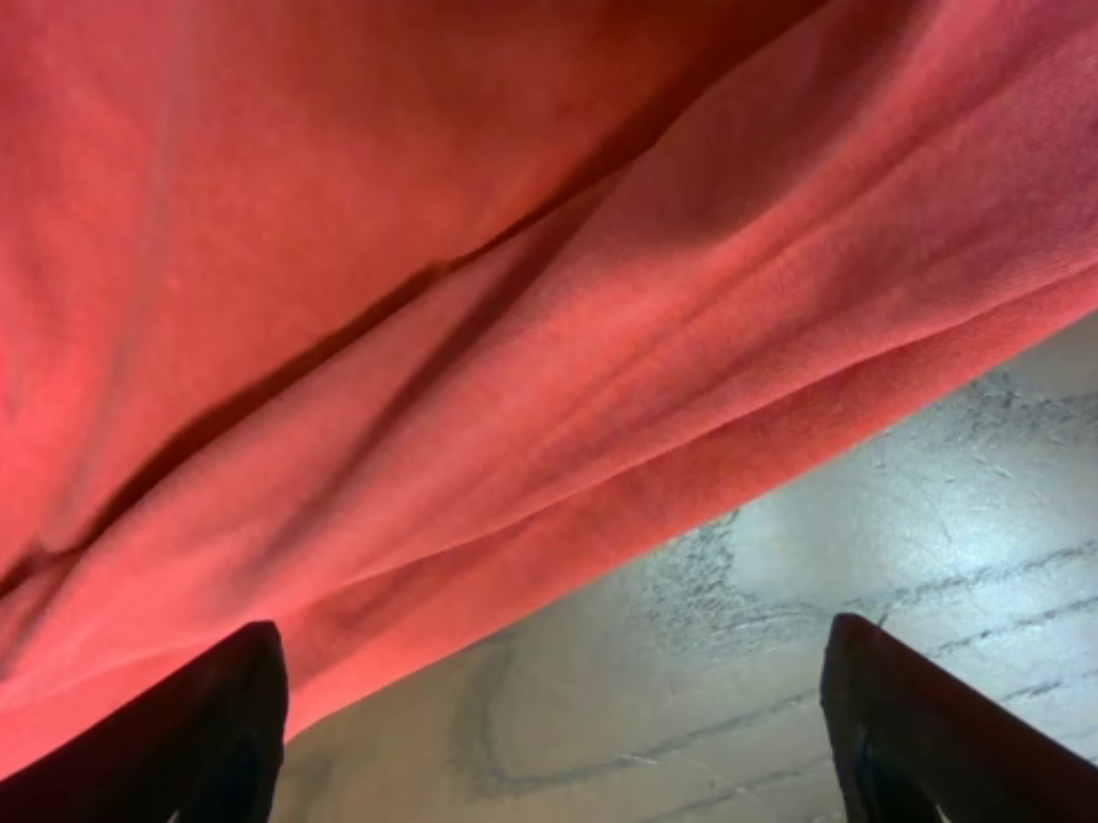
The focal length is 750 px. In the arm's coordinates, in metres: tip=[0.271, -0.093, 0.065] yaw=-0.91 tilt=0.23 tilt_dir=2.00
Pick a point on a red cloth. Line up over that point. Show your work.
Red cloth: at (355, 300)
Spot straight below the gripper: (627, 441)
Gap right in the picture ≈ -0.063 m
Gap up in the picture ≈ 0.028 m
Picture right, in the arm's axes = (cos(yaw), sin(yaw)) = (cos(-0.91), sin(-0.91)) = (0.614, -0.790)
Picture up, in the arm's axes = (-sin(yaw), cos(yaw)) = (0.790, 0.614)
Move = gap right × picture right + gap up × picture up = -0.063 × (0.614, -0.790) + 0.028 × (0.790, 0.614) = (-0.017, 0.067) m
New position = tip + move = (0.271, -0.093) + (-0.017, 0.067) = (0.254, -0.026) m
Distance to move = √((-0.017)² + 0.067²) = 0.069 m
Lined up before moving (within 0.02 m)? 0.069 ≥ 0.02, so no
